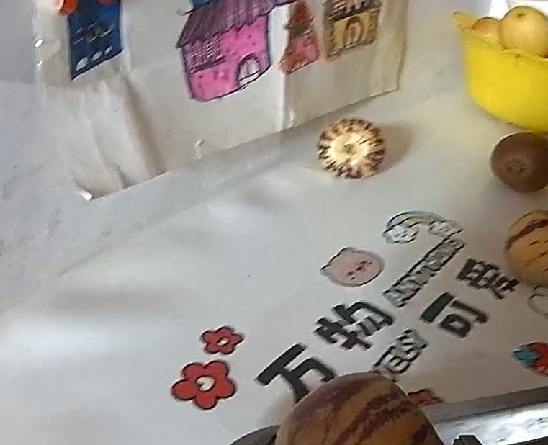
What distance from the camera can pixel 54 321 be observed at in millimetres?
287

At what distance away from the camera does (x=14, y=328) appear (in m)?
0.281

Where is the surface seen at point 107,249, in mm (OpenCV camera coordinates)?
(-111, 15, 346)

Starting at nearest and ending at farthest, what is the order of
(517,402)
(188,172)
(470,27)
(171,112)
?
(517,402)
(171,112)
(188,172)
(470,27)

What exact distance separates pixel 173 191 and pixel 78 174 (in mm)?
92

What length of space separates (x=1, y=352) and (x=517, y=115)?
20.06 inches

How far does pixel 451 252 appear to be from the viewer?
34.3 cm

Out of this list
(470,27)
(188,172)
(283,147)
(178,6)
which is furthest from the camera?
(470,27)

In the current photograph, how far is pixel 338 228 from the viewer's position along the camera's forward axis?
0.368m

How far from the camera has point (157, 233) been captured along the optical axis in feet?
1.180

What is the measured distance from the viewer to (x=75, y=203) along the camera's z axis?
1.068 feet

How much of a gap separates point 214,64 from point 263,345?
0.648 feet

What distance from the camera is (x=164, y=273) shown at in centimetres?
32.4

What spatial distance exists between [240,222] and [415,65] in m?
0.314

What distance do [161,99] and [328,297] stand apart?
16.6 cm

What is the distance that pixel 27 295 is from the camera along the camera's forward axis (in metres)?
0.306

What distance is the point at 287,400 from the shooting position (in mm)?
242

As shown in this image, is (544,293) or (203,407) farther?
(544,293)

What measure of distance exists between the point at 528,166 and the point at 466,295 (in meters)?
0.155

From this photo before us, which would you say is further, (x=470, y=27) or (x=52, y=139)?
(x=470, y=27)

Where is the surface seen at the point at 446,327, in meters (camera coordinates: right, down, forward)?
(0.096, 0.057, 0.282)

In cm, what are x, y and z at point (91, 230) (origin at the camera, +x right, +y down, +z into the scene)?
(-12.1, 0.2, 33.9)

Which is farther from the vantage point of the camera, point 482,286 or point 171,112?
point 171,112
